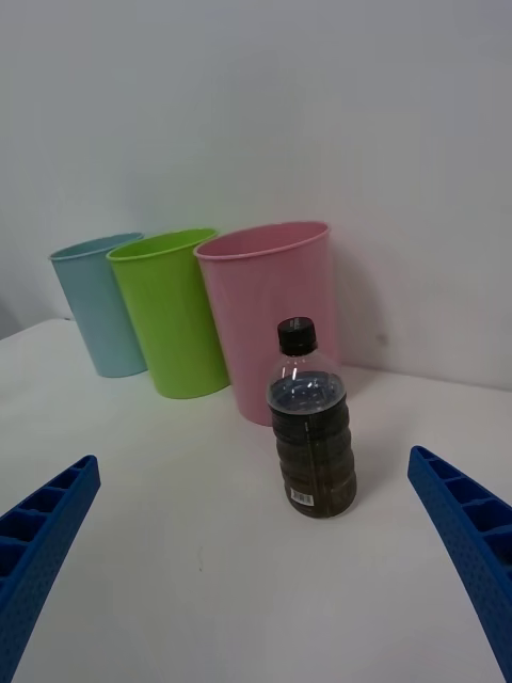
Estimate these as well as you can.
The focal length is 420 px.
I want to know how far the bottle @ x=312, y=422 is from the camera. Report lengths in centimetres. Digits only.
33.7
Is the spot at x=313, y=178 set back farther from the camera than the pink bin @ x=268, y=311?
yes
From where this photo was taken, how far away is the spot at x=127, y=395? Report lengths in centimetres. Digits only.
66.9
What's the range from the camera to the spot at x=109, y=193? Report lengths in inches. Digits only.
30.5
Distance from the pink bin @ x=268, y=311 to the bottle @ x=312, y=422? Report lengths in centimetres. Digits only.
15.0
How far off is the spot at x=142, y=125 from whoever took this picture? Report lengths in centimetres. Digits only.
65.6
